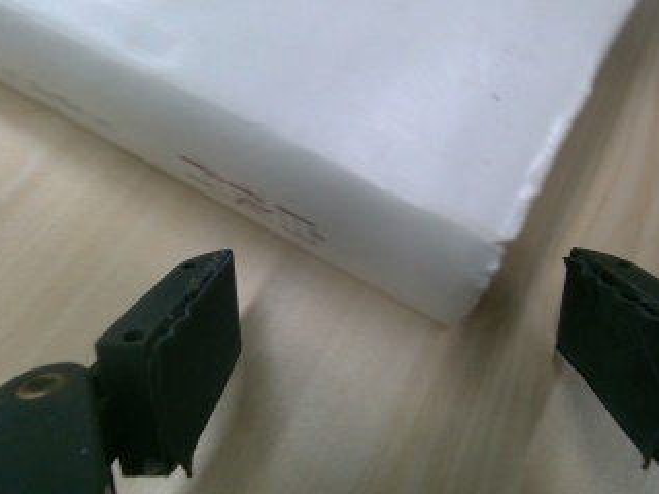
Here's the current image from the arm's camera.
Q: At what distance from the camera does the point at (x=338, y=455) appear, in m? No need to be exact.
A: 0.09 m
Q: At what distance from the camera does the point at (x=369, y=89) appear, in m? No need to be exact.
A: 0.09 m
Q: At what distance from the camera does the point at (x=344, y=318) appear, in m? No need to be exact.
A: 0.11 m
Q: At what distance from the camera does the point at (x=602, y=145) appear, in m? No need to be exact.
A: 0.13 m
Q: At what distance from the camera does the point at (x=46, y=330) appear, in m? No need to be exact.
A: 0.11 m
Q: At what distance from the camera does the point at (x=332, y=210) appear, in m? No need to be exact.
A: 0.09 m
